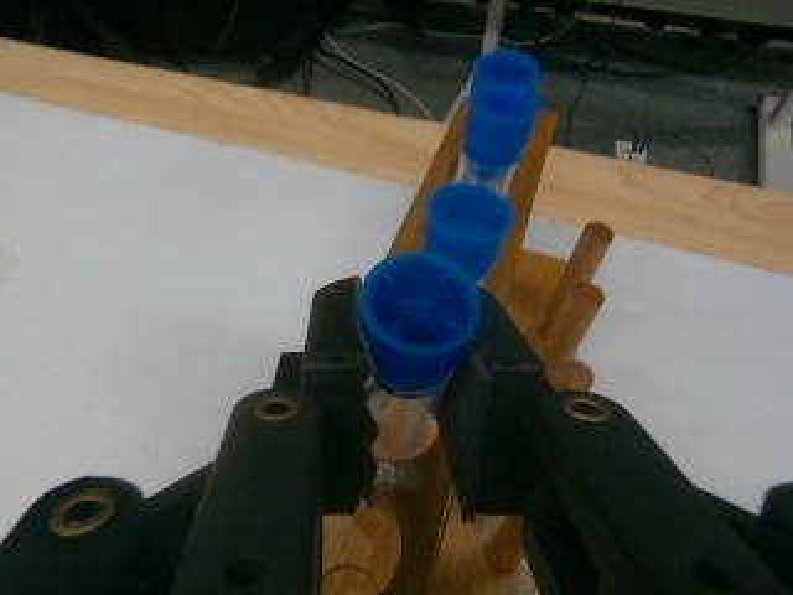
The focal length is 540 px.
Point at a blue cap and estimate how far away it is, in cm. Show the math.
Location: (422, 306)
Edge pixels: (420, 254), (420, 395)
Size in pixels = 395 - 254 = 141 px
Physical size ≈ 2.3 cm
Depth = focal length × physical size / size in pixels = 540 × 2.3 / 141 = 8.8 cm
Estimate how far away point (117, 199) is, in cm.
30.2
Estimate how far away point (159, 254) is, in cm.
27.3
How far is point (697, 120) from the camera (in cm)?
140.6
